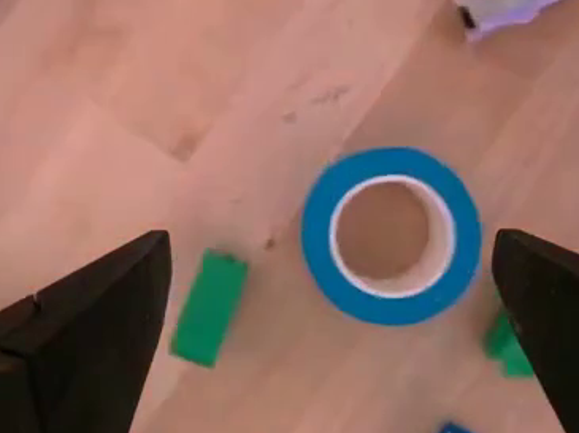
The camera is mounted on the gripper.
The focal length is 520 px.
In camera coordinates, the blue tape roll at (x=400, y=165) has a depth of 7.0 inches.
Width-wise, the blue tape roll at (x=400, y=165) comes in at 2.4 inches.
